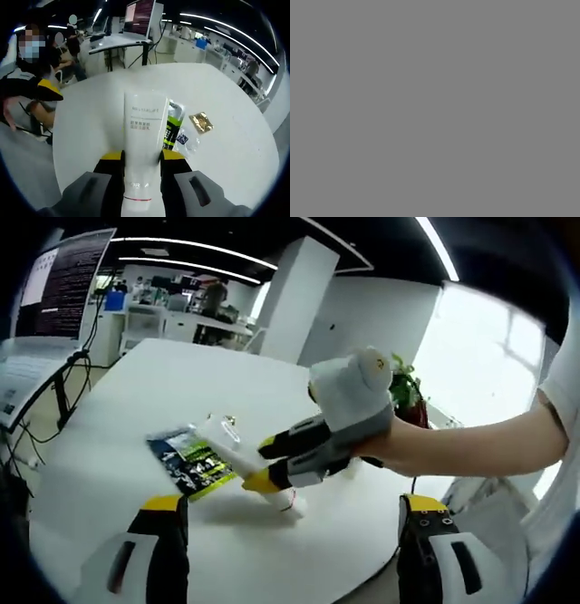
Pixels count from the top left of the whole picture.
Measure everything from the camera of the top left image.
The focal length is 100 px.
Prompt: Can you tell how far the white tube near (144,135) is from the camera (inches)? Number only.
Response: 4.2

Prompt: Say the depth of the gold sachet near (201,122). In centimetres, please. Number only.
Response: 23.7

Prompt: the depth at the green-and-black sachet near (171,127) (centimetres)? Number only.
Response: 21.8

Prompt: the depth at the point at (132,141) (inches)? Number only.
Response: 4.1

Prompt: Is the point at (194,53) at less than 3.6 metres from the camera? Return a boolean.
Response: true

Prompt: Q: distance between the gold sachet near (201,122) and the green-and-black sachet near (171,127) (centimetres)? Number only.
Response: 9.9

